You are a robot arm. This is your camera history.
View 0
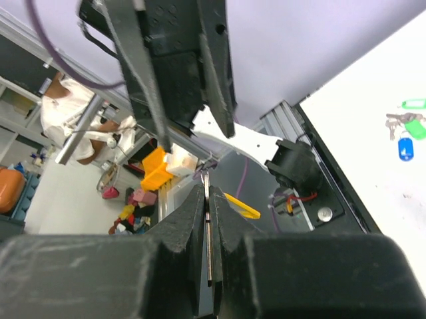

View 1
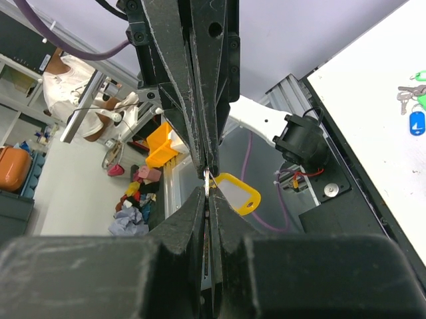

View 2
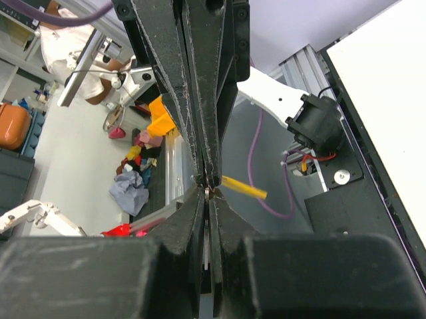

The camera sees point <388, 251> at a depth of 0.1 ft.
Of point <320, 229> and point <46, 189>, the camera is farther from point <46, 189>.
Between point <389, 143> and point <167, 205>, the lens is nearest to point <389, 143>.
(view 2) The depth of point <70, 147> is 7.8 ft.
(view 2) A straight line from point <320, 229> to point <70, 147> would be 7.9 ft long.
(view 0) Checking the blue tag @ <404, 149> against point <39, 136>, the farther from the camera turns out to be point <39, 136>.
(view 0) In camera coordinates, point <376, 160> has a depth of 1.7 ft.
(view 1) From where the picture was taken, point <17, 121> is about 8.8 ft away.
